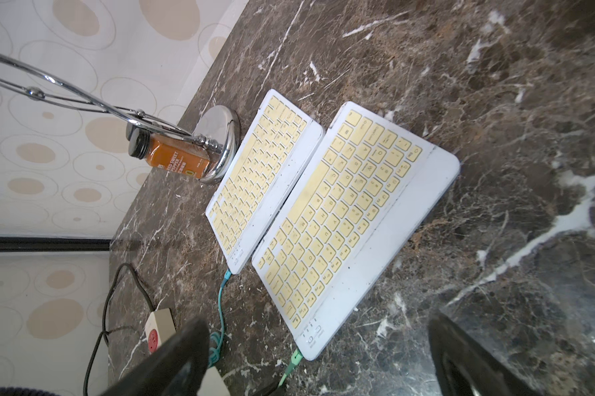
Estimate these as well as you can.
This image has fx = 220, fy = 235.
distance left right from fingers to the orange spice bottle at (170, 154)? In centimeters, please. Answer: 23.8 to the left
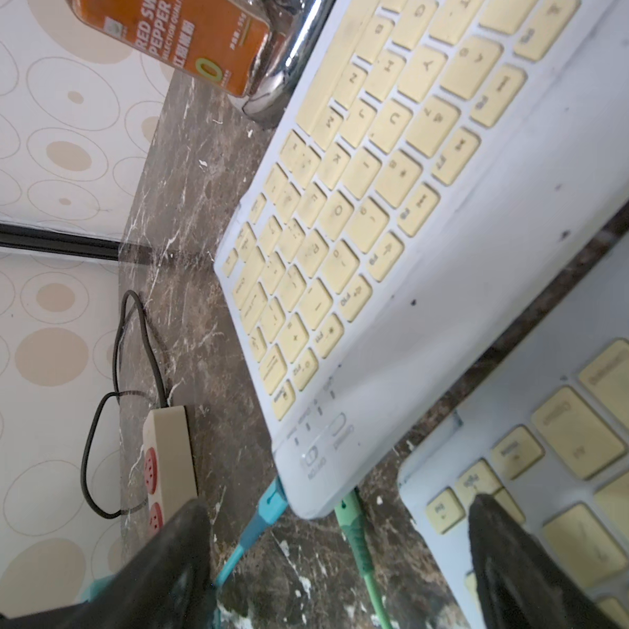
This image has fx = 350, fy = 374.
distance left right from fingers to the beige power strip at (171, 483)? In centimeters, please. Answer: 14.5 to the left
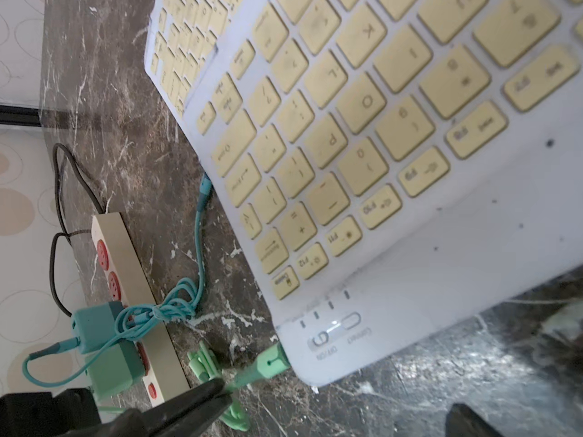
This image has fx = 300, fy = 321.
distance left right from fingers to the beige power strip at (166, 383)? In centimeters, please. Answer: 14.1 to the left
